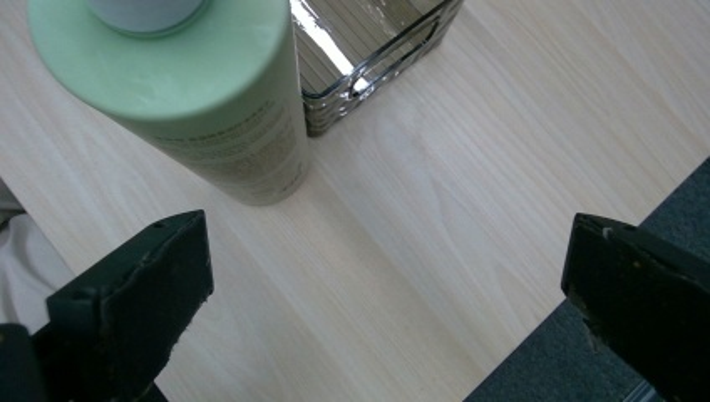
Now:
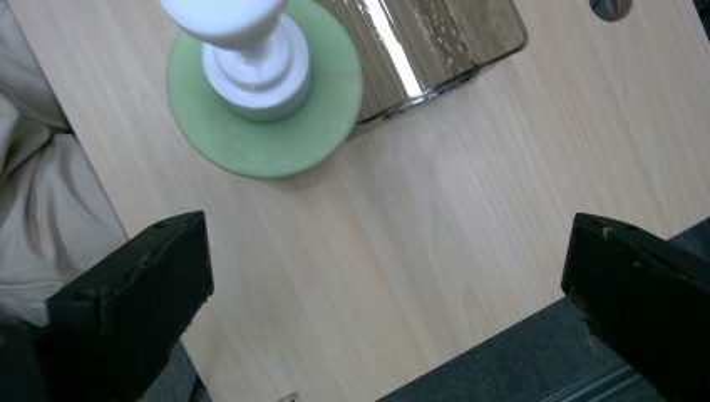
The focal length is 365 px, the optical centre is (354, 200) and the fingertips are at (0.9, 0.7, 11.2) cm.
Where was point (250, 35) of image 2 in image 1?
out of view
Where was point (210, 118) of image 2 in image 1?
[92, 52]
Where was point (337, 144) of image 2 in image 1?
[272, 53]
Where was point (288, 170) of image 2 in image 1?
[213, 99]
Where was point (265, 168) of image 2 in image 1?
[180, 103]
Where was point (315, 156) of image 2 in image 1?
[245, 73]
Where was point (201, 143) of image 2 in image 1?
[88, 89]
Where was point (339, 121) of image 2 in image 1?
[263, 24]
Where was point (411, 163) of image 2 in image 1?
[396, 144]
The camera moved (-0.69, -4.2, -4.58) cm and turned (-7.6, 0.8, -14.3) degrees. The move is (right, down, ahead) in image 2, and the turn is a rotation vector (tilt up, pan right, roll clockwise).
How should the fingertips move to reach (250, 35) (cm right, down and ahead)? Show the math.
Match in image 1: out of view, so can't triangulate
Depth ~ 7.9 cm
Right of the camera = (x - centre x) * depth / focal length = (250 - 354) * 7.9 / 365 = -2.3 cm
Down from the camera = (y - centre y) * depth / focal length = (35 - 200) * 7.9 / 365 = -3.6 cm
From the fingertips = (right, down, depth) - fingertips = (-2.3, -3.6, 7.9) - (0.9, 0.7, 11.2) = (-3.2, -4.3, -3.3) cm
Is that point where the fingertips would close? no
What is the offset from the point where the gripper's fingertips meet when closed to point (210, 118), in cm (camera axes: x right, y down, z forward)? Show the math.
Match in image 1: (92, 52)
Lens distortion: small
With the camera's turn undone = (92, 52) rotated by (7.6, -0.8, 14.3) degrees = (118, -78)
Shift in y = -78 - 118 = -196 px
Pixels from centre = -78 - 200 = -278 px
Depth = (focal length * move down - pixels from centre * move ahead) / shift = (365 * (-4.2) - (-278) * (-4.58)) / (-196) = (-1533 - 1273.24) / (-196) = -2806.24 / (-196) = 14.3 cm
Right of the camera = (x - centre x) * depth / focal length = (210 - 354) * 14.3 / 365 = -5.6 cm
Down from the camera = (y - centre y) * depth / focal length = (118 - 200) * 14.3 / 365 = -3.2 cm
From the fingertips = (right, down, depth) - fingertips = (-5.6, -3.2, 14.3) - (0.9, 0.7, 11.2) = (-6.5, -3.9, 3.1) cm
Is that point where the fingertips would close? no
